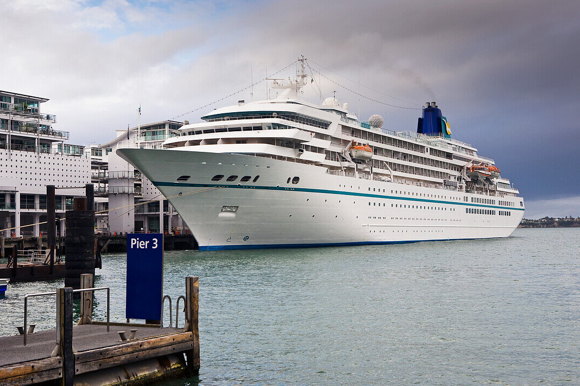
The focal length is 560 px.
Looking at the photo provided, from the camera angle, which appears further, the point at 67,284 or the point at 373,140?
the point at 373,140

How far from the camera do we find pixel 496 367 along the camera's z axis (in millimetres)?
11411

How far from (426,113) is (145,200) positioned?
1408 inches

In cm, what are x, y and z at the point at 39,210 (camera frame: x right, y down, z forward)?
(-2271, 160, 5108)

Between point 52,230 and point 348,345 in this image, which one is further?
point 52,230

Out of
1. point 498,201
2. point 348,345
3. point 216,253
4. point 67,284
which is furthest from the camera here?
point 498,201

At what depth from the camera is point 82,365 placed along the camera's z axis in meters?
8.64

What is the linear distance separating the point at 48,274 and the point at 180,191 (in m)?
10.0

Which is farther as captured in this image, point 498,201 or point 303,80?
point 498,201

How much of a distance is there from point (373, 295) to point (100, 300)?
10.1 metres

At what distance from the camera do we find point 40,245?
39.1m

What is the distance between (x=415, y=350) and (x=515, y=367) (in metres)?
2.19

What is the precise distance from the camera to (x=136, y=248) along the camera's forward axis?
11.4 m

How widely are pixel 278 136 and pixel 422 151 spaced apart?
2576 centimetres

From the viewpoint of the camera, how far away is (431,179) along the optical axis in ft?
190

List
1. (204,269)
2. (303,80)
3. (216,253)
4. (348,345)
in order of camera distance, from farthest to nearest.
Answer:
(303,80) → (216,253) → (204,269) → (348,345)

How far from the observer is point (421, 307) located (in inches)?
713

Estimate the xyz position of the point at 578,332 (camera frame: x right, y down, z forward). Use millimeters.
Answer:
(7452, 3607, 14571)

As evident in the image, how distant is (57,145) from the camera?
198 feet

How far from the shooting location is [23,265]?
26222mm

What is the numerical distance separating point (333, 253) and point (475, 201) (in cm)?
3333

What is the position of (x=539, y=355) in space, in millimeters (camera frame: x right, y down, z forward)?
(5449, 3555, 12345)

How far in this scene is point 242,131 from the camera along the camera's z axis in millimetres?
38397
